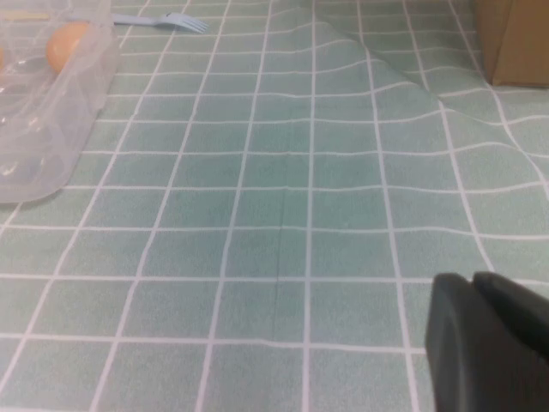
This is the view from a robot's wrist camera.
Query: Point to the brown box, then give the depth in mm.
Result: x=515, y=39, 381 millimeters
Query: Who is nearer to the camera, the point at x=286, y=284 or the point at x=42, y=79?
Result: The point at x=286, y=284
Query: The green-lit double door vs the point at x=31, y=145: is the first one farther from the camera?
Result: No green-lit double door in this image
